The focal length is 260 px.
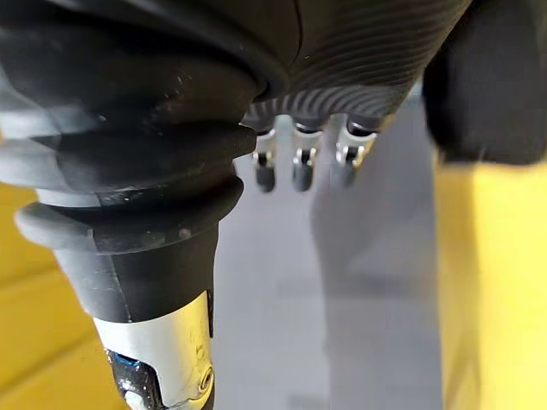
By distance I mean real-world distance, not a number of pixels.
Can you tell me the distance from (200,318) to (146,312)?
18mm

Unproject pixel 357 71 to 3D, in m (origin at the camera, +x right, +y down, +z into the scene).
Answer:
(0.024, -0.039, 0.078)

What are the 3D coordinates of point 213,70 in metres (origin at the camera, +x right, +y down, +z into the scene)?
(-0.012, -0.027, 0.054)

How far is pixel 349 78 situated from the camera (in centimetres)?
8.1

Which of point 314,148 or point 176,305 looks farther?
point 314,148

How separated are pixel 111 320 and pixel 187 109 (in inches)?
2.40

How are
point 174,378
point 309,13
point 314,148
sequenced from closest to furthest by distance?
point 309,13 → point 174,378 → point 314,148

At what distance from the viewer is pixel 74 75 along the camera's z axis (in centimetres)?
4.1

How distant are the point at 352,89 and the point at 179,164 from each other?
0.063 m

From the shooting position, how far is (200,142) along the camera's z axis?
5.6 cm

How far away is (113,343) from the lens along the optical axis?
0.245 feet

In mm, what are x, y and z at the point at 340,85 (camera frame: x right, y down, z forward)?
(21, -37, 84)

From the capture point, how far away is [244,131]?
0.238 ft

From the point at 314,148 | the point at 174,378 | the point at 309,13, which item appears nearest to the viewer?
the point at 309,13

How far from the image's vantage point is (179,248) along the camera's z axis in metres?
0.067

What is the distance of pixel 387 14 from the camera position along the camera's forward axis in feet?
0.209

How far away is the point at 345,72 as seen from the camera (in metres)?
0.079

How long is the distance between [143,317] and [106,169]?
1.75 inches

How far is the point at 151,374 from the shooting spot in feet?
0.258

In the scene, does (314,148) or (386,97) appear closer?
(386,97)

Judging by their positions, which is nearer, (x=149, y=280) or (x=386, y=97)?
(x=149, y=280)

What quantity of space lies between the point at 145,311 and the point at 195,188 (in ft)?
0.122
